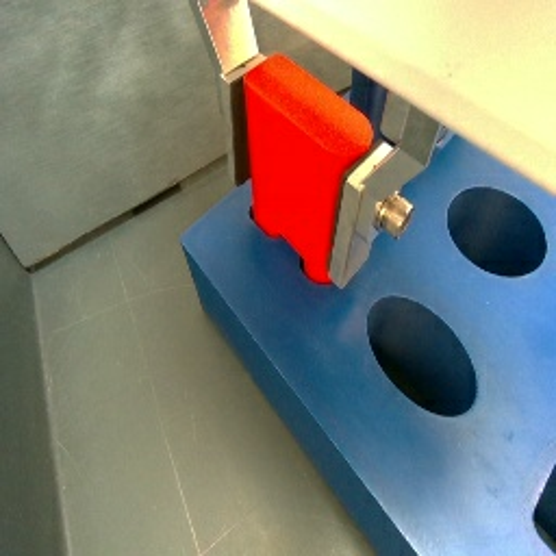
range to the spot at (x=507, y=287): 142 mm
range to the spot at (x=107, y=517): 159 mm
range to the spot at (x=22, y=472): 156 mm
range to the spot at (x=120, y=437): 176 mm
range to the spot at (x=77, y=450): 175 mm
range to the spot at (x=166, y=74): 245 mm
